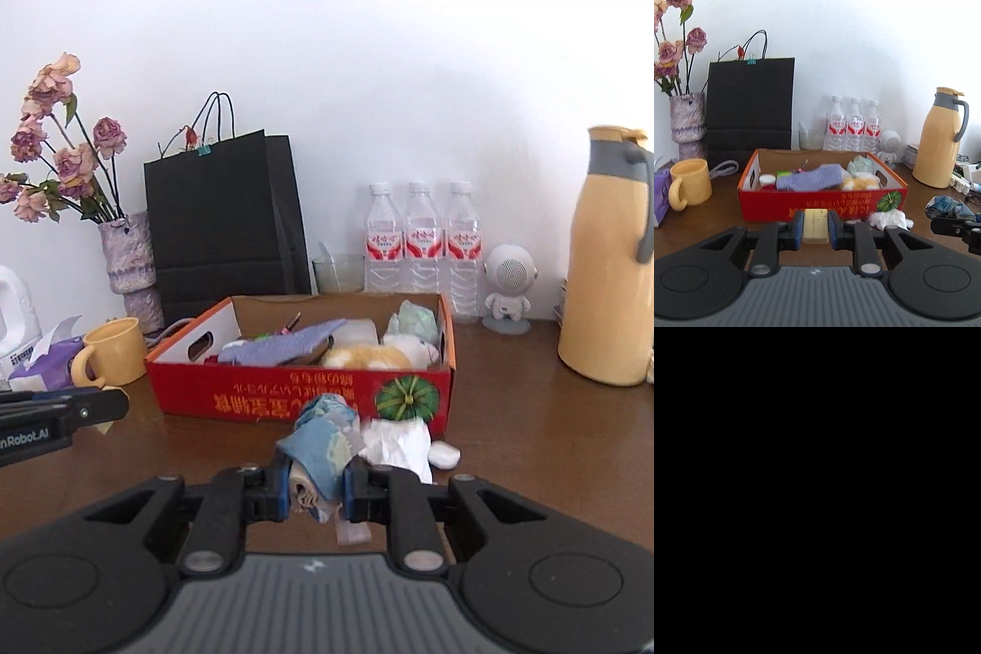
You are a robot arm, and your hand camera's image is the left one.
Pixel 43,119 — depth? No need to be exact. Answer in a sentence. Pixel 43,119 appears at a camera distance of 647mm.
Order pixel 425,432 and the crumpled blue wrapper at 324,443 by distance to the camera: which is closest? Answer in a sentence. Between the crumpled blue wrapper at 324,443 and pixel 425,432, the nearer to the camera turns out to be the crumpled blue wrapper at 324,443.
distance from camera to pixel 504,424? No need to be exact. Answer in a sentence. The scene depth at pixel 504,424 is 338mm.
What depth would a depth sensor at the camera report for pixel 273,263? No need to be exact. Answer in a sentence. From the viewpoint of this photo, pixel 273,263 is 566mm away.
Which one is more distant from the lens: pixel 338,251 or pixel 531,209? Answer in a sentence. Depth comparison of pixel 338,251 and pixel 531,209: the farther is pixel 338,251.
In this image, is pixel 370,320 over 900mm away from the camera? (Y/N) N
